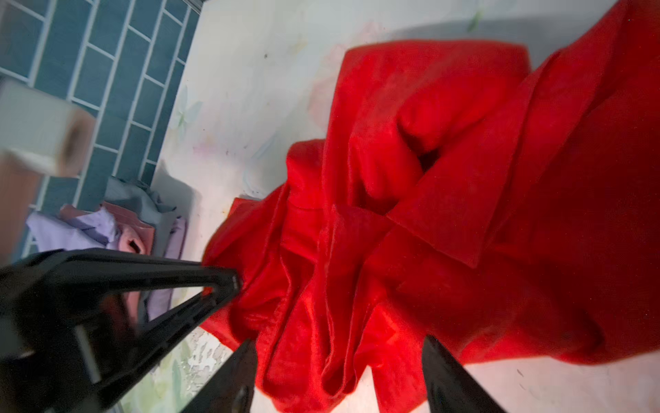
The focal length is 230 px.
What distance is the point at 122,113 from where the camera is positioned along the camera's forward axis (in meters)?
0.45

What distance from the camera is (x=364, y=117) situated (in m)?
0.14

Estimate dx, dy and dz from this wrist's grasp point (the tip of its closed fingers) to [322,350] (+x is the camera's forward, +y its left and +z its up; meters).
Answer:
(0.042, 0.006, -0.025)

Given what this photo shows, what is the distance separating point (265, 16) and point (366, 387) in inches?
17.48

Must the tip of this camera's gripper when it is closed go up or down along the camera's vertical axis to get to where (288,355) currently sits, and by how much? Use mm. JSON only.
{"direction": "down", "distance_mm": 39}

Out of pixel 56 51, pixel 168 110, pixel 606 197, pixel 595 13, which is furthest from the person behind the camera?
pixel 168 110

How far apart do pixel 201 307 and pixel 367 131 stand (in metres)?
0.13

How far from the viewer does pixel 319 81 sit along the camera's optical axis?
0.26 m

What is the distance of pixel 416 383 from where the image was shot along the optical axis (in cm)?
12.9

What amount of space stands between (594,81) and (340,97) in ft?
0.41

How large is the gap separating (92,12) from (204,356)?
0.54 metres

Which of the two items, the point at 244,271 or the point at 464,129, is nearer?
the point at 464,129

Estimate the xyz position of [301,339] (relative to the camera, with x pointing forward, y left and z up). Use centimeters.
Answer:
(15.4, 2.0, -7.9)

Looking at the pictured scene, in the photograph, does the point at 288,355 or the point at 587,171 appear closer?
the point at 587,171

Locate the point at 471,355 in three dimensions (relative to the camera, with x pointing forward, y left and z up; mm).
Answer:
(117, -71, -68)

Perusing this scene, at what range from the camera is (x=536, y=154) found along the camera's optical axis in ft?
0.37

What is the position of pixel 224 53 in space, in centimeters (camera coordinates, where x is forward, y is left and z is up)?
(39.4, 18.4, 25.3)

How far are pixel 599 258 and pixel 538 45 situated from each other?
0.13 metres

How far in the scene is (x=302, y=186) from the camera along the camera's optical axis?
166 millimetres

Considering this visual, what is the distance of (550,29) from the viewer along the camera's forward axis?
0.15 m

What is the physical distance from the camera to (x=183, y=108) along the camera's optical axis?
44.9 cm

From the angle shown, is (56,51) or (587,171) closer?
(587,171)

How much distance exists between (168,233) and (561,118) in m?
0.42

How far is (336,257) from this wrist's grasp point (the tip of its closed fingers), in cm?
4.2

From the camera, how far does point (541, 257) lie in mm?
123

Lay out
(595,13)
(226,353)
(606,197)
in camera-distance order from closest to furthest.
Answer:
(606,197) < (595,13) < (226,353)

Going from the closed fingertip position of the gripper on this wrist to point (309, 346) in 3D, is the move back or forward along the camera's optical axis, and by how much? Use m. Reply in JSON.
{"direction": "forward", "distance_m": 0.058}
